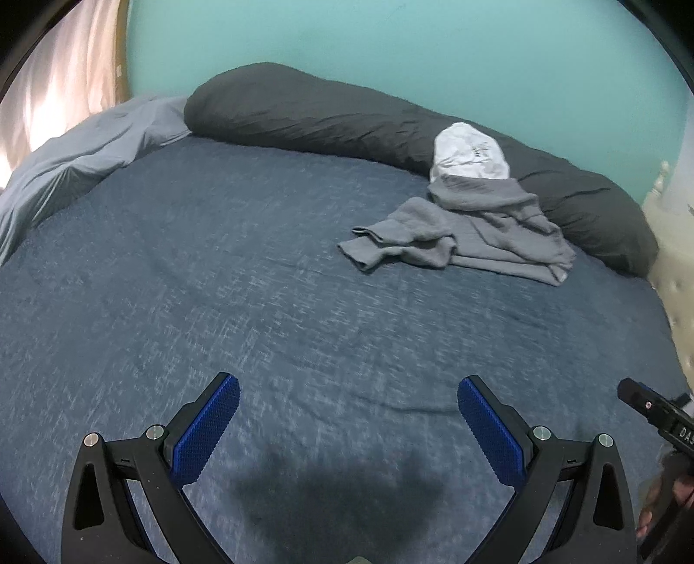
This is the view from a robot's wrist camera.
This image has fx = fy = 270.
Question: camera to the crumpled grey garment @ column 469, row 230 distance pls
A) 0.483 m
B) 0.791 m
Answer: A

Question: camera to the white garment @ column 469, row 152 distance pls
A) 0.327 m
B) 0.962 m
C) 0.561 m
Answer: C

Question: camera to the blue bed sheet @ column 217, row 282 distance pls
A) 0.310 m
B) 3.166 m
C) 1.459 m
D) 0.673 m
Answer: A

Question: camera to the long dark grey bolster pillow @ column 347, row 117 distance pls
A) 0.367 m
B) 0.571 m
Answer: B

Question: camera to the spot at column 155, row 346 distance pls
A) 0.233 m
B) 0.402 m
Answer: A

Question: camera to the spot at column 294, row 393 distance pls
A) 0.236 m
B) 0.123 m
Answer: A

